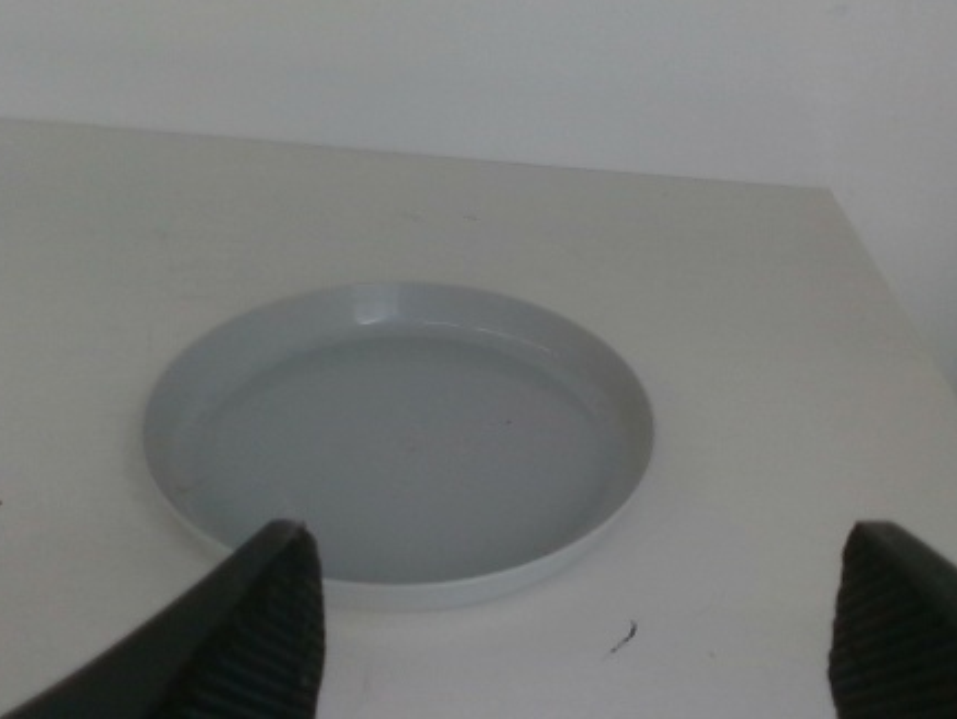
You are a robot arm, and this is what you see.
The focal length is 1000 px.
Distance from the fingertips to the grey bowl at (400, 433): 28.2 centimetres.
